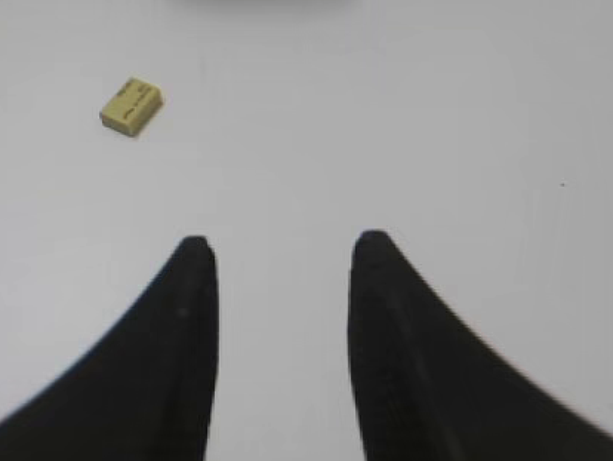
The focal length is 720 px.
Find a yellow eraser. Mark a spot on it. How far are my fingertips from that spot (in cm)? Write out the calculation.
Where the fingertips would meet: pixel (288, 291), depth: about 12.1 cm
Yellow eraser: pixel (132, 107), depth: about 41.3 cm
Forward = object depth - fingertip depth = 41.3 - 12.1 = 29.2 cm
Right of the fingertips: about -9.1 cm
Down from the fingertips: about -4.3 cm
Total distance = sqrt(forward^2 + right^2 + down^2) = sqrt(29.2^2 + (-9.1)^2 + (-4.3)^2) = 30.9 cm
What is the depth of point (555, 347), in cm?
34.5
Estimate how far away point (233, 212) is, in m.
0.384
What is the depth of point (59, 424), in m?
0.070
